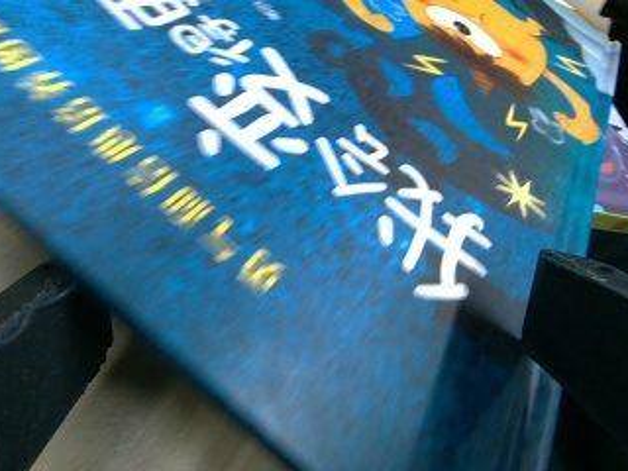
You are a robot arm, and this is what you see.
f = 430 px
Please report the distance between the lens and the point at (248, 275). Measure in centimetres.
7.9 centimetres

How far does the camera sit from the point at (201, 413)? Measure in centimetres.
10.7 centimetres

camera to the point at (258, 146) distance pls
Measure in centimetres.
9.6 centimetres

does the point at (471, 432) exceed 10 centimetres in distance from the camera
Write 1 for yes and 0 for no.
0

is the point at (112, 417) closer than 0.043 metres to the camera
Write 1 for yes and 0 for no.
0

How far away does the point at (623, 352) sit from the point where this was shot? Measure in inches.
2.9 inches

